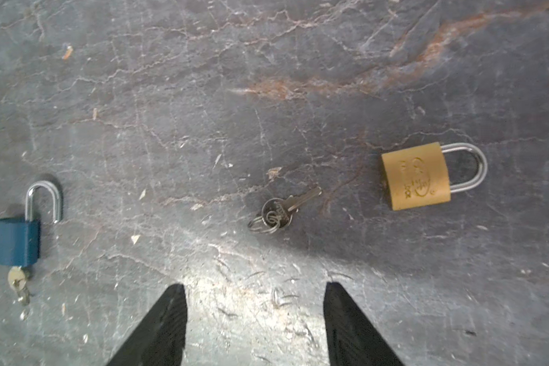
1. Which side of the brass padlock at x=414, y=166 needs a block so the blue padlock at x=18, y=231 can't slide sideways into it, right or left, from the camera's view?
(a) right (b) left
(b)
2. If the blue padlock at x=18, y=231 gets towed away from the middle of the image, which side goes last, left or right?
(a) left (b) right
(b)
3. With scissors working down from the picture's top, which of the brass padlock at x=414, y=166 or the blue padlock at x=18, y=231 do they reach first?
(a) the brass padlock (b) the blue padlock
(a)
4. When handing tools across in bottom-to-top image order, which of the blue padlock at x=18, y=231 or the brass padlock at x=414, y=166 passes over first?
(a) the brass padlock (b) the blue padlock
(b)
